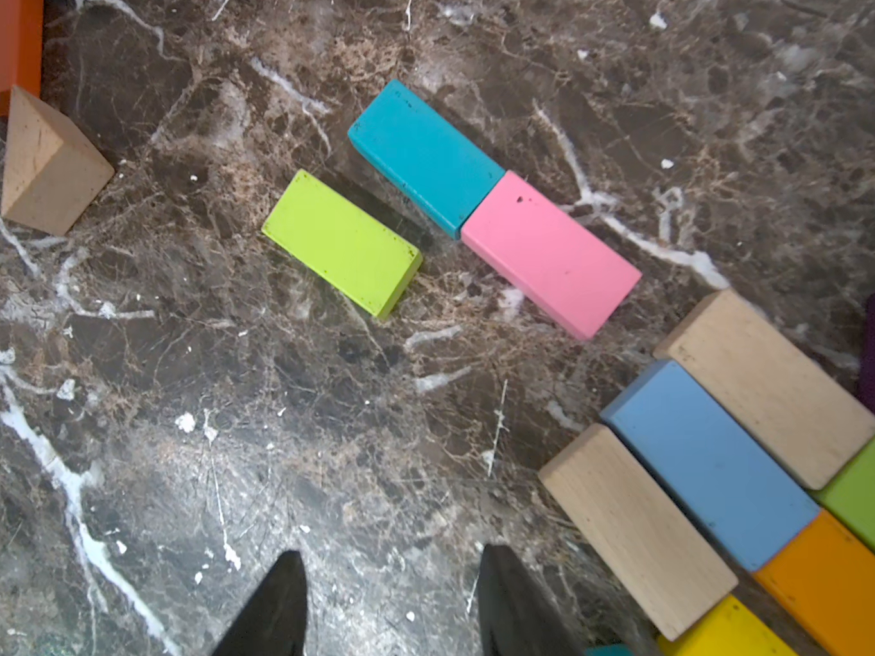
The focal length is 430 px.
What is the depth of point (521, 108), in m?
0.182
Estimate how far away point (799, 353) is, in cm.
14.2
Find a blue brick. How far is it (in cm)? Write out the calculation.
Pixel: (745, 502)
Edges: (674, 497), (744, 430)
Size in the image = sqrt((744 - 674)^2 + (497 - 430)^2) = 97 px
Real size ≈ 3.0 cm
Depth = focal length * real size / size in the image = 430 * 3.0 / 97 = 13.3 cm
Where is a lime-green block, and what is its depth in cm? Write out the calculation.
Pixel: (326, 232)
Edges: (279, 200), (404, 288)
Size in the image = sqrt((404 - 279)^2 + (288 - 200)^2) = 153 px
Real size ≈ 6.3 cm
Depth = focal length * real size / size in the image = 430 * 6.3 / 153 = 17.7 cm
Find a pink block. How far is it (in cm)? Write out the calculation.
Pixel: (527, 237)
Edges: (482, 202), (614, 310)
Size in the image = sqrt((614 - 482)^2 + (310 - 202)^2) = 171 px
Real size ≈ 6.0 cm
Depth = focal length * real size / size in the image = 430 * 6.0 / 171 = 15.1 cm
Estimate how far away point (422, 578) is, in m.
0.167
